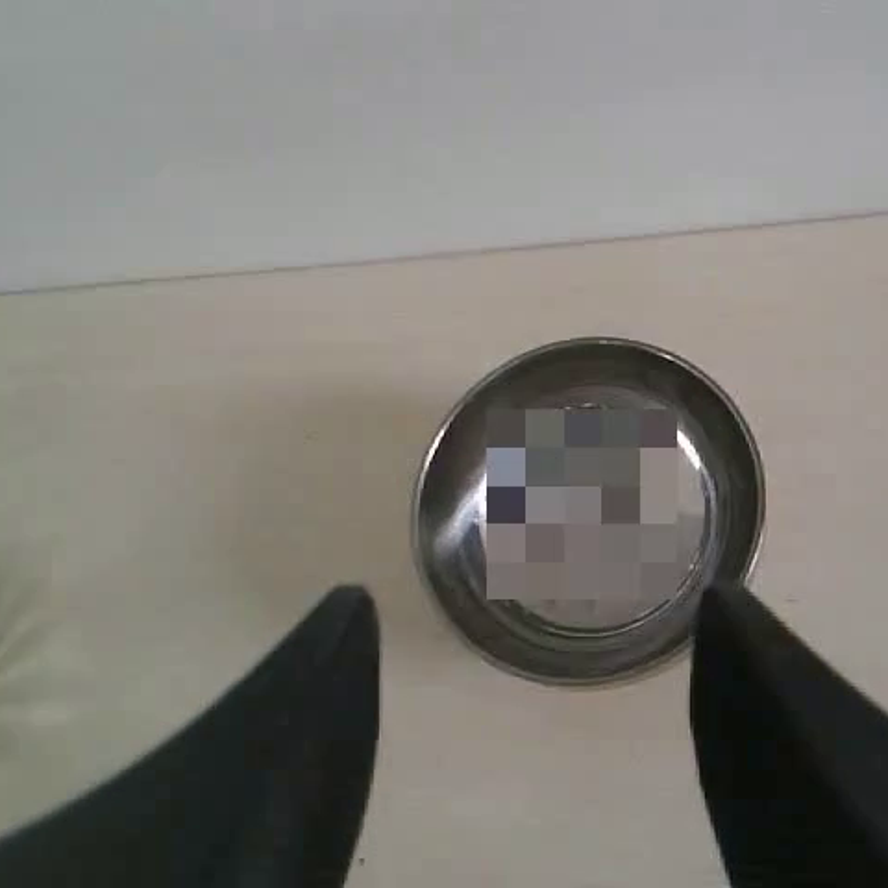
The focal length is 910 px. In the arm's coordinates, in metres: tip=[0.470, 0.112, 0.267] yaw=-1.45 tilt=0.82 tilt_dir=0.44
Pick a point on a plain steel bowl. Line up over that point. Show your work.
Plain steel bowl: pixel (589, 511)
Spot straight below the gripper: (738, 756)
Offset right in the image ≈ -0.058 m
Offset up in the image ≈ 0.101 m
Image right, in the arm's axes = (cos(yaw), sin(yaw)) = (cos(-1.45), sin(-1.45)) = (0.121, -0.993)
Image up, in the arm's axes = (-sin(yaw), cos(yaw)) = (0.993, 0.121)
Move = offset right × image right + offset up × image up = -0.058 × (0.121, -0.993) + 0.101 × (0.993, 0.121) = (0.093, 0.070) m
New position = tip + move = (0.470, 0.112) + (0.093, 0.070) = (0.563, 0.182) m
Length of the move = √(0.093² + 0.070²) = 0.116 m
Already lined up (within 0.02 m)? 0.116 ≥ 0.02, so no
